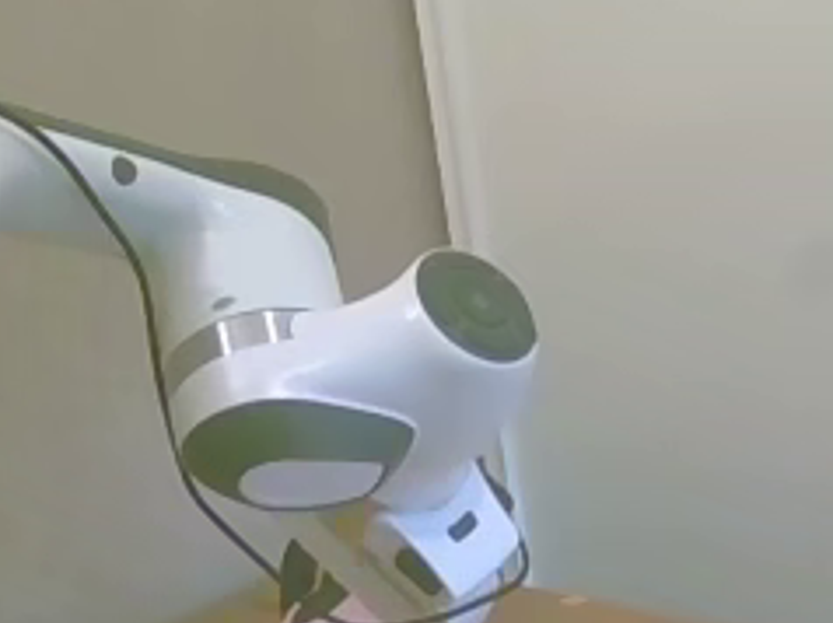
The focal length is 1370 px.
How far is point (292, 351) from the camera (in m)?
0.638
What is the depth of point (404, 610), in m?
0.810
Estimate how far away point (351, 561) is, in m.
0.817
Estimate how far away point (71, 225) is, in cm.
64.2
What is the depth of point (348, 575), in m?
0.827
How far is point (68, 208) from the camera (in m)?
0.630
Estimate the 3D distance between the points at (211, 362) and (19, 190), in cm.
11.1
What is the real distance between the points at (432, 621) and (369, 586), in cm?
4.8
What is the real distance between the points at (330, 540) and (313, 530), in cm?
1.4
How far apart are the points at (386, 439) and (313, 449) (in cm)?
3.8
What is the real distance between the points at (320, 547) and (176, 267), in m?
0.226
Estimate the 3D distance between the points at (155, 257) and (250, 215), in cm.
5.1
